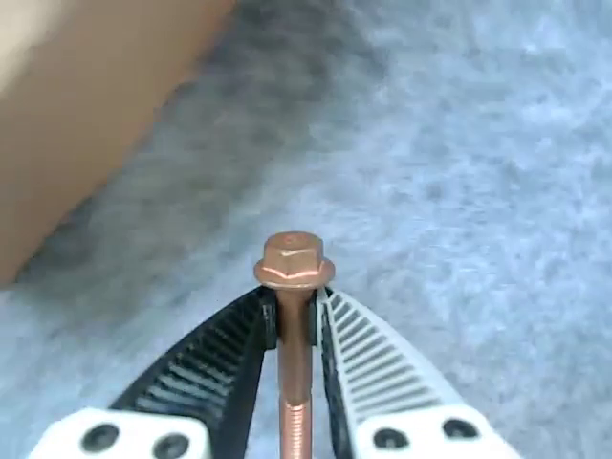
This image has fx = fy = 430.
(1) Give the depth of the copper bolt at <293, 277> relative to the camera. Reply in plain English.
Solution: It's roughly 11.1 centimetres from the lens.
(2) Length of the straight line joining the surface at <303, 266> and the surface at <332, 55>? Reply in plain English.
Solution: I get 5.9 centimetres.
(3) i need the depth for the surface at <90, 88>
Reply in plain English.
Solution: 9.3 centimetres, roughly.
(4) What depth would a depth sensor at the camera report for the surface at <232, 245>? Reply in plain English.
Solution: Depth: 13.6 centimetres.
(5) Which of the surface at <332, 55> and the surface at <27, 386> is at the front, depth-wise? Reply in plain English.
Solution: It looks like the surface at <332, 55> is nearer.
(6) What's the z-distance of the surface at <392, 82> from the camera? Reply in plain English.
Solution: That's 12.0 centimetres.
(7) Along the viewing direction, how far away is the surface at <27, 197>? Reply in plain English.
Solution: 10.6 centimetres from the camera.
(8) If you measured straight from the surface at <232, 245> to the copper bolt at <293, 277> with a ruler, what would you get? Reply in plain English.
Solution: About 3.3 centimetres apart.
